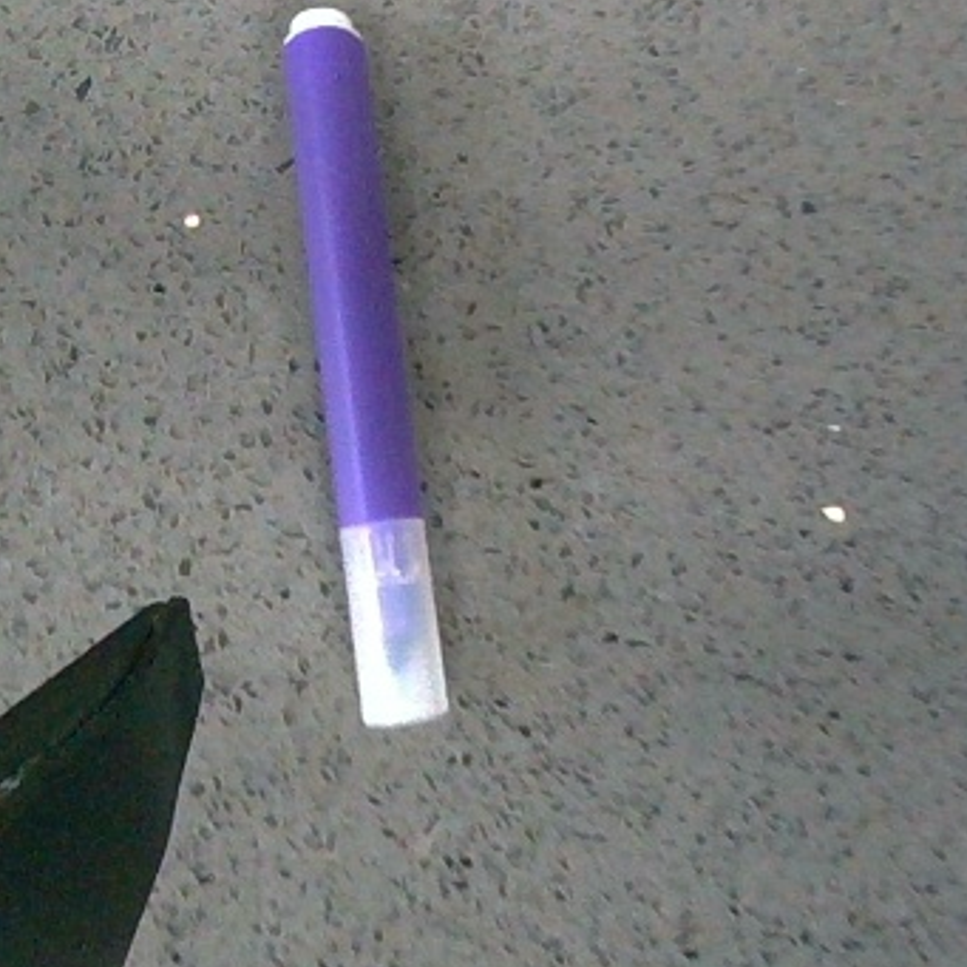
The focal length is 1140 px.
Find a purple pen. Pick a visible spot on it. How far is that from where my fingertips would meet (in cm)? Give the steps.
Where the fingertips would meet: at (640, 649), depth ≈ 10.2 cm
Purple pen: at (324, 52), depth ≈ 20.9 cm
Forward = object depth - fingertip depth = 20.9 - 10.2 = 10.7 cm
Right of the fingertips ≈ -4.9 cm
Down from the fingertips ≈ -8.8 cm
Distance = √(forward² + right² + down²) = √(10.7² + (-4.9)² + (-8.8)²) = 14.7 cm
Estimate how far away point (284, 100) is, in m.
0.22
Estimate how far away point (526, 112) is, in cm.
22.9
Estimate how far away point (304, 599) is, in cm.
20.3
